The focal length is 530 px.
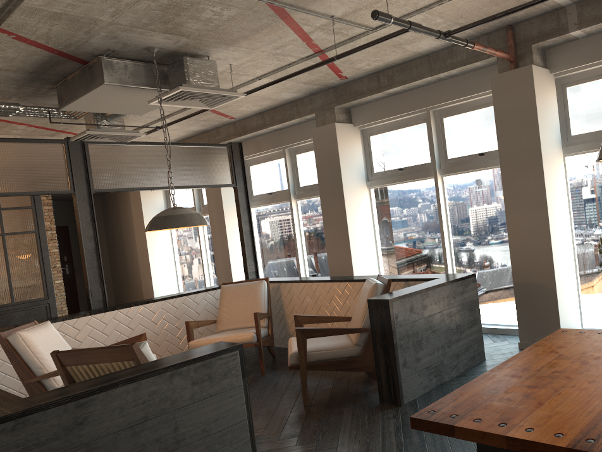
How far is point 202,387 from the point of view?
309cm

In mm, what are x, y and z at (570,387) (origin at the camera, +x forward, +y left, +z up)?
(1634, -900, -560)

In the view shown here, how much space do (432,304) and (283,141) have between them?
446cm

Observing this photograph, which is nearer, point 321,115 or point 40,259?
point 321,115

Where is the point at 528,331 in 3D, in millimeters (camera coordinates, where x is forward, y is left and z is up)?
(4683, -2132, -1020)

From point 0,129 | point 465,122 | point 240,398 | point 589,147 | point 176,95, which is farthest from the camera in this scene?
point 0,129

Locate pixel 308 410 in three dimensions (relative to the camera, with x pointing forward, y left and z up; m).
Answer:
(4.32, -0.07, -1.45)

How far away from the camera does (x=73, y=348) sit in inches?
145

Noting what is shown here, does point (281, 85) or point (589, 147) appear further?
point (281, 85)

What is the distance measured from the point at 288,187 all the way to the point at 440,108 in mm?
3022

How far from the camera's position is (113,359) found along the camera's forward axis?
3.48 meters

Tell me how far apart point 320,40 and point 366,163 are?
2338 millimetres

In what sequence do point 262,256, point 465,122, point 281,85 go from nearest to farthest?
point 465,122
point 281,85
point 262,256

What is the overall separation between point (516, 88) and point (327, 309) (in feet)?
10.3

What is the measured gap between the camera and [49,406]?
2696mm

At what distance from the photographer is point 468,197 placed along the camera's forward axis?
5.74 meters

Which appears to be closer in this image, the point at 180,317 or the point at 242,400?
the point at 242,400

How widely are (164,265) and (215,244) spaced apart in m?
2.45

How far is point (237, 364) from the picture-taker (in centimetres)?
321

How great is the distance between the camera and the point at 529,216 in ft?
15.0

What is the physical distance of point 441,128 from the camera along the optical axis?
5.97 m

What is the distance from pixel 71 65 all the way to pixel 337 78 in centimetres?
250

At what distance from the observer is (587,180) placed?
458cm
